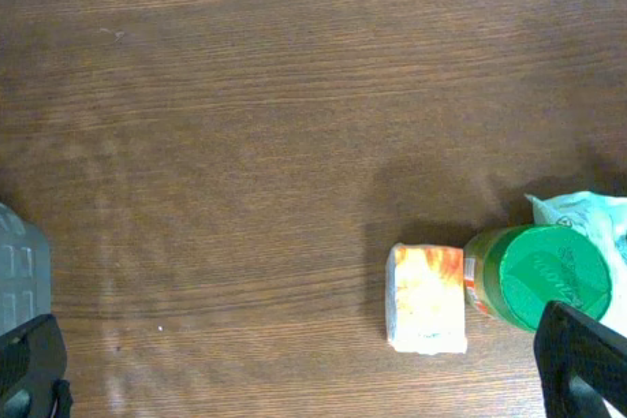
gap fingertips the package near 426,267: 24.8 cm
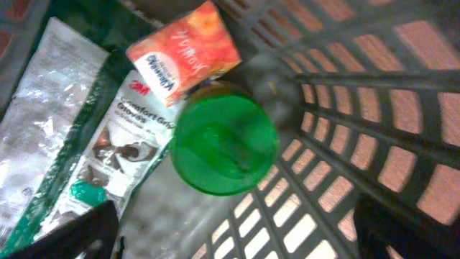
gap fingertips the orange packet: 11.2 cm
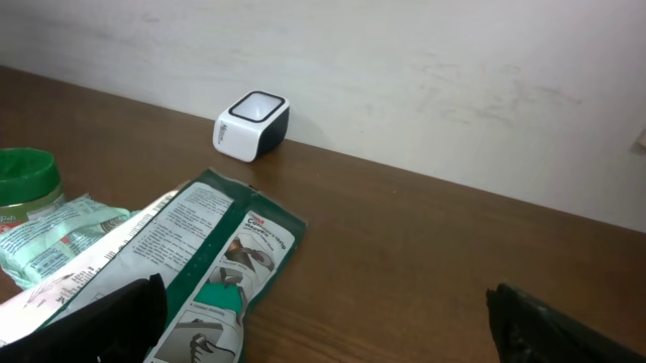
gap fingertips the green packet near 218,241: 23.8 cm
